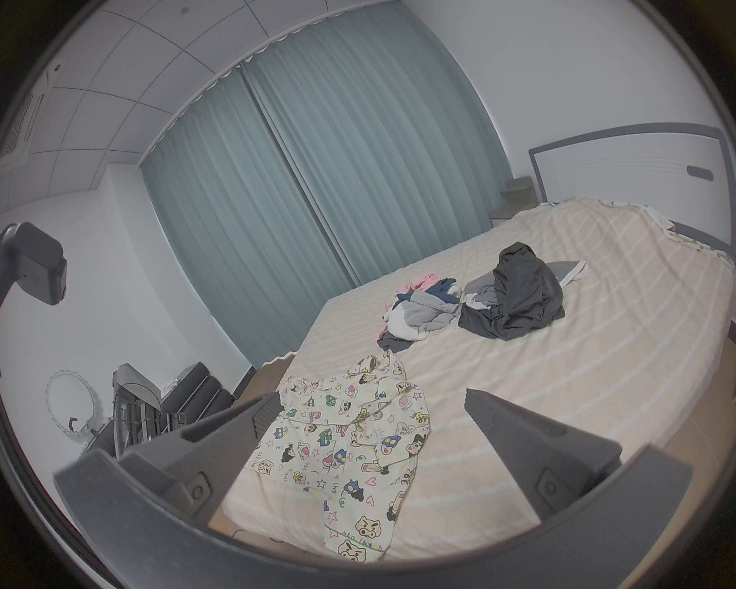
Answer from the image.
Work out how far pixel (217, 157) is from the camera's viewpoint.
(1) 1.31 m (2) 0.77 m
1
I want to know how far pixel (439, 237) is from pixel (266, 366).
(1) 2.32 m (2) 4.60 m
1
How much more depth does pixel (284, 125) have than pixel (306, 471)?
(1) 0.87 m (2) 2.15 m (3) 1.36 m
1
Compared with pixel (439, 237), is pixel (266, 366) closer to the camera?
(1) No (2) Yes
1
Need depth of pixel (435, 215) from the camera.
(1) 1.01 m (2) 1.55 m
2
What distance is pixel (199, 280) from the camera at?
(1) 2.59 m (2) 1.13 m (3) 1.71 m
3
I want to know how far pixel (435, 215) is from pixel (284, 125).
(1) 0.32 m (2) 1.47 m (3) 3.17 m (4) 0.68 m
2
